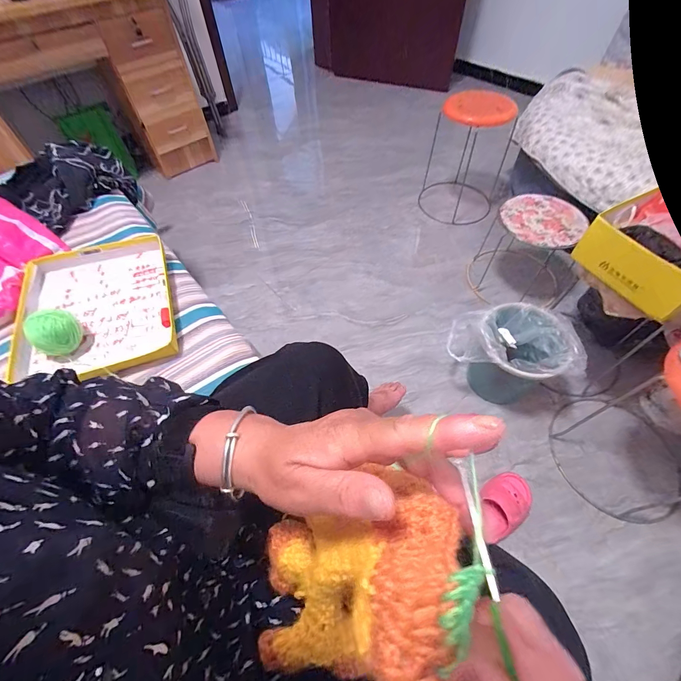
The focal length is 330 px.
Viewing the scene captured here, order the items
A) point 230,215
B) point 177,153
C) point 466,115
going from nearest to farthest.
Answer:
1. point 466,115
2. point 230,215
3. point 177,153

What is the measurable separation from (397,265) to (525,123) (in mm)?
1158

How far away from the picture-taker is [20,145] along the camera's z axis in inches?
69.91

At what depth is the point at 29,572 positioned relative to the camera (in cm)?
14.9

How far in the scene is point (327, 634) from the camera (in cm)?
23.9

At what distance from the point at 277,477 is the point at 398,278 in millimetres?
1362

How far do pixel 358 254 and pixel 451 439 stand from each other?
4.857 ft

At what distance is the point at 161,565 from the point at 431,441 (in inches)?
7.70

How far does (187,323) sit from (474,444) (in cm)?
62.2

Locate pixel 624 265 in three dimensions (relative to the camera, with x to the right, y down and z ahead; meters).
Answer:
(0.668, -0.176, 0.780)

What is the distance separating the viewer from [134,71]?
2.01m

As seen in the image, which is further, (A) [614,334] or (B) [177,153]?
(B) [177,153]

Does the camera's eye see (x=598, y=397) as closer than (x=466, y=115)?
Yes

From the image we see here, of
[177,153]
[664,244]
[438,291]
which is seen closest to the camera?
[664,244]

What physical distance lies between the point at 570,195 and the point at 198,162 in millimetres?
2172

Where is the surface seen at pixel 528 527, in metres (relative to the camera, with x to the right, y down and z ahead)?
(0.514, 0.512, 0.907)

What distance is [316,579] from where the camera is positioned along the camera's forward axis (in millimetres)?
226

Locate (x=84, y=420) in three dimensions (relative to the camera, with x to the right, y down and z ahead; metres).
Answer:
(-0.200, 0.063, 0.260)

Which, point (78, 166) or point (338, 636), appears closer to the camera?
point (338, 636)

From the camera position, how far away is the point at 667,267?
0.72 metres

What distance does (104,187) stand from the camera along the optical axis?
945 mm

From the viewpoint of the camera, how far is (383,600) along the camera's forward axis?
0.14 meters

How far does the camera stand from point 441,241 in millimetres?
1666
